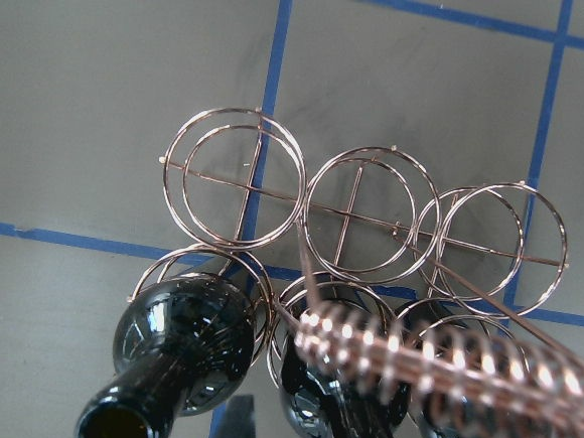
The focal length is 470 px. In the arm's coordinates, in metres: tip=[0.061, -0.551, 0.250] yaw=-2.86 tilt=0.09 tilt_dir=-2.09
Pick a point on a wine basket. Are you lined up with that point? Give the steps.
Wine basket: at (352, 211)
Where the gripper would land: (321, 301)
Error right in the picture ≈ 0.028 m
Error up in the picture ≈ 0.076 m
Picture right, in the arm's axes = (cos(yaw), sin(yaw)) = (cos(-2.86), sin(-2.86)) = (-0.961, -0.278)
Picture up, in the arm's axes = (-sin(yaw), cos(yaw)) = (0.278, -0.961)
Move = error right × picture right + error up × picture up = 0.028 × (-0.961, -0.278) + 0.076 × (0.278, -0.961) = (-0.006, -0.081) m
New position = tip + move = (0.061, -0.551) + (-0.006, -0.081) = (0.055, -0.632) m
Length of the move = √((-0.006)² + (-0.081)²) = 0.081 m
Lined up (within 0.02 m)? 0.081 ≥ 0.02, so no
